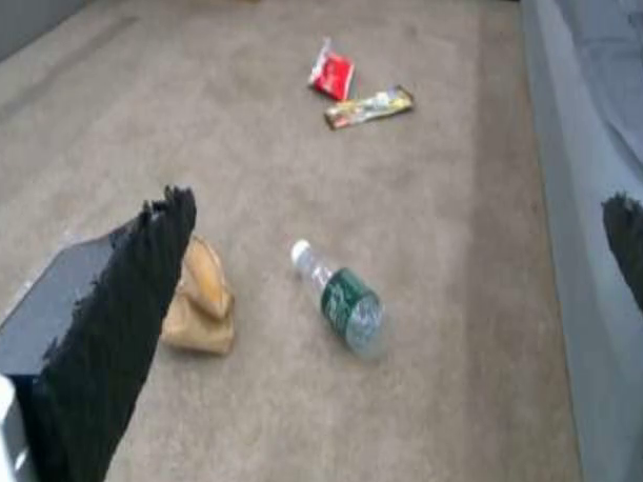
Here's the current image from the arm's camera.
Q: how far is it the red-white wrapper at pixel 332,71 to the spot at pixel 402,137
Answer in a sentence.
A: The straight-line distance between the red-white wrapper at pixel 332,71 and the spot at pixel 402,137 is 0.240 m.
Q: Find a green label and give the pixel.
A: 341,301
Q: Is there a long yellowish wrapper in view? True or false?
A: true
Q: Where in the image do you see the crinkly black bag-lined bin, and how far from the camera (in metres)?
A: I can't spot any crinkly black bag-lined bin.
